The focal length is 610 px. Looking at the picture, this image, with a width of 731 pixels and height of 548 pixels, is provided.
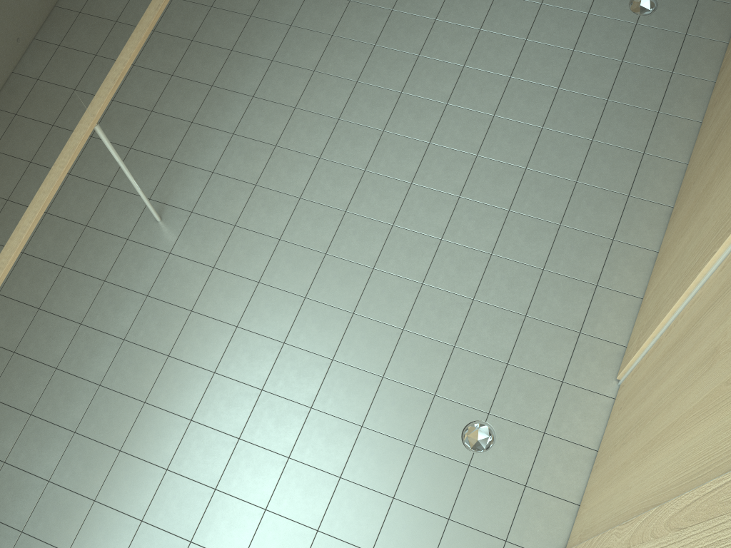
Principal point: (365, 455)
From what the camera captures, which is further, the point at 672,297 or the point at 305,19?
the point at 305,19

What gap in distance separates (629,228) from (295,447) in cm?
239

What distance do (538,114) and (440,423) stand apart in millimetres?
2185

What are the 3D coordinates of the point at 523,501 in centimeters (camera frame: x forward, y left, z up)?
(328, -86, -25)

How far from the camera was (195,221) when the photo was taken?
3.96 m

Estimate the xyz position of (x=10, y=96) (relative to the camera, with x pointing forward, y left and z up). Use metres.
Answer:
(4.39, 2.57, 2.60)

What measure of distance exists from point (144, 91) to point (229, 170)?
972 mm

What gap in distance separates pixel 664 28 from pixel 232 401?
373 centimetres

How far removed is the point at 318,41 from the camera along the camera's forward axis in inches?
167

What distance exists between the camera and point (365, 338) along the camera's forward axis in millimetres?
3622

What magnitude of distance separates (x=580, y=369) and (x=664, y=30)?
248 cm

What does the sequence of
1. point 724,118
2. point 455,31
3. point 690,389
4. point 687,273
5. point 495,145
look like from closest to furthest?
point 690,389
point 687,273
point 724,118
point 495,145
point 455,31

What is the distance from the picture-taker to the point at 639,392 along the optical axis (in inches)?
110

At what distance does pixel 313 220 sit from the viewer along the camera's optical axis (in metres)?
3.87

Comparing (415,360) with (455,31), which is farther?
(455,31)

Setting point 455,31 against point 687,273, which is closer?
point 687,273

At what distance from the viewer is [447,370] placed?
3518 millimetres

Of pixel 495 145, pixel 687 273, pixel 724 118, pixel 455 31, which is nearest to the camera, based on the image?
pixel 687 273

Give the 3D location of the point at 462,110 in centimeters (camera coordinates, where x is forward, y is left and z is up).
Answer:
(398, -64, 226)

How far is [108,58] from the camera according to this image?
439 centimetres

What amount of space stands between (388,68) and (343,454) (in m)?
2.73

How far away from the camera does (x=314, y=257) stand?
150 inches

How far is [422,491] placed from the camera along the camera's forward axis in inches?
132
